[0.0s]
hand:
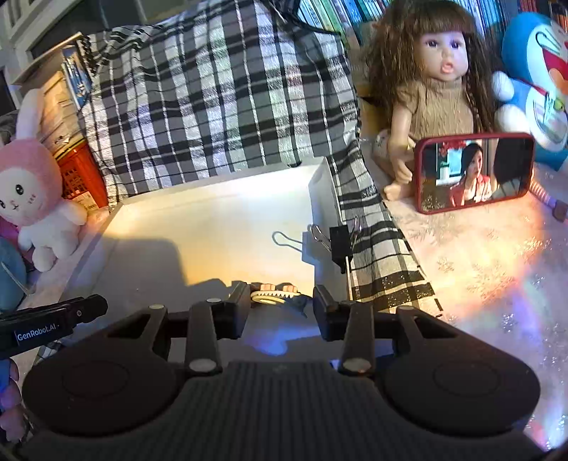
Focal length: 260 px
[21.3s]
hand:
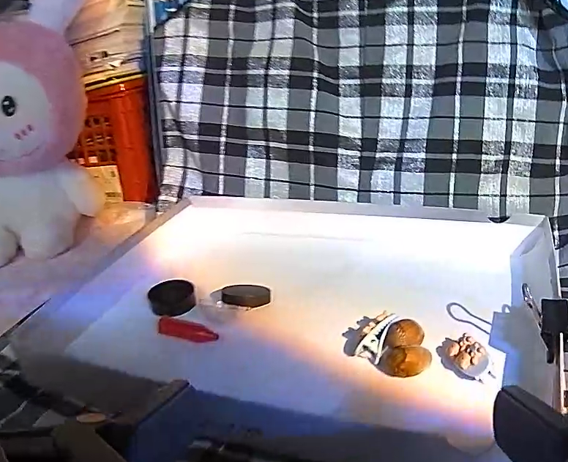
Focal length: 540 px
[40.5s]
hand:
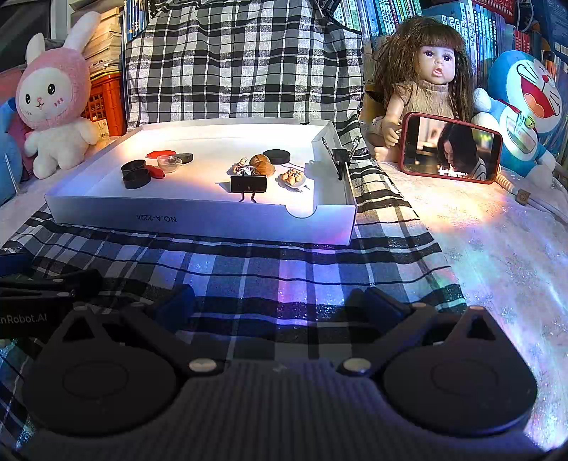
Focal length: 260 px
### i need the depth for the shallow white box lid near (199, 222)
It's 18.8 centimetres away.

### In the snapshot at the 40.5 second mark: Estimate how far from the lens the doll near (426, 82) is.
Roughly 29.7 centimetres from the viewpoint.

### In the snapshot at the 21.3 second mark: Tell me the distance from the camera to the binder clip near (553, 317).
25.6 centimetres.

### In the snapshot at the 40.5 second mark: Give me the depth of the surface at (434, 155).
28.8 centimetres or so.

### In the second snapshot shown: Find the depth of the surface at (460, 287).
About 35.2 centimetres from the camera.

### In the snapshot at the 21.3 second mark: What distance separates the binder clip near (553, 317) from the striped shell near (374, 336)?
About 10.2 centimetres.

